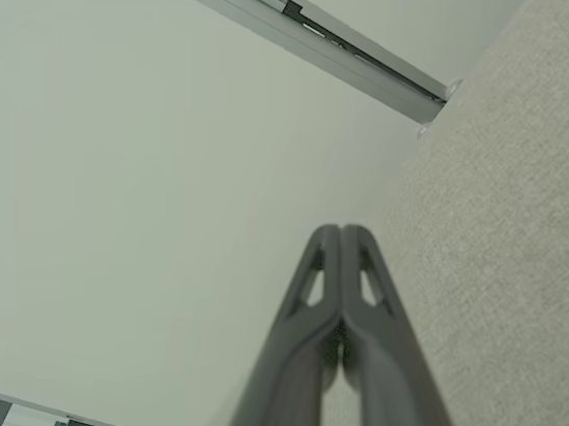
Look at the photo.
Q: Distance of the spot at 446,325 from the lens (cm)? Just the number.
A: 25.5
Q: Answer this for the image: the spot at 17,231 closer to the camera than the spot at 117,407? Answer yes or no.
A: yes
Q: What is the depth value of the spot at 84,274 (cm)? Just the number.
A: 90.9
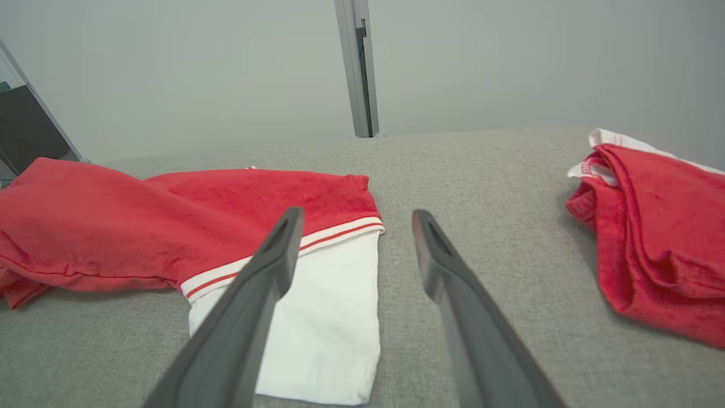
Q: Distance of the spot at 401,313 from the lens (cm)? Just the number.
A: 17.6
Q: Answer this for the image: the spot at 67,254 closer to the camera than the spot at 637,232? Answer yes or no.
A: no
Q: What is the depth value of the spot at 398,104 (cm)? Just the number.
A: 67.4
